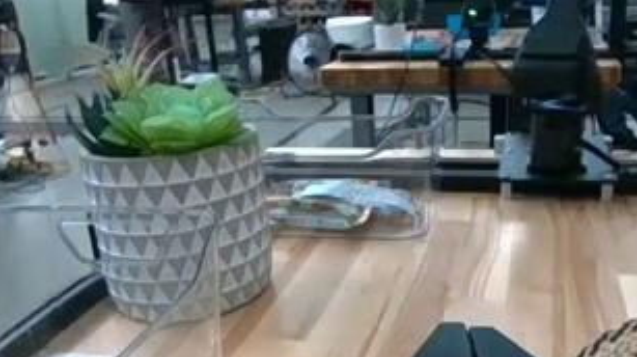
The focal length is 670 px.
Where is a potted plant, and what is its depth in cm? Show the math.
Location: (173, 154)
Endpoints: (88, 194), (260, 154)
Size in the image = sqrt((260 - 88)^2 + (194 - 154)^2) = 177 px
True size ≈ 12.4 cm
Distance from the camera = focal length * true size / size in the image = 670 * 12.4 / 177 = 46.9 cm
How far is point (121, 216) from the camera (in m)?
0.473
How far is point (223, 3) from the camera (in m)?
5.051
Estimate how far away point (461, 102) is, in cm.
198.6
